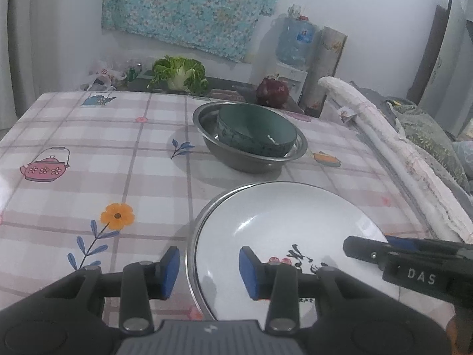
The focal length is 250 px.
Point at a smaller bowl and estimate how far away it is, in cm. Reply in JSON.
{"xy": [249, 122], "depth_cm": 35.8}
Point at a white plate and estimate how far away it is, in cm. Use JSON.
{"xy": [271, 217], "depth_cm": 20.9}
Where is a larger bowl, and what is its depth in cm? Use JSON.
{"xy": [206, 115], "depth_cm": 35.9}
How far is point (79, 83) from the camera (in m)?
1.56
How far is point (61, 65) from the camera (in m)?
1.29
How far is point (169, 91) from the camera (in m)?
0.62
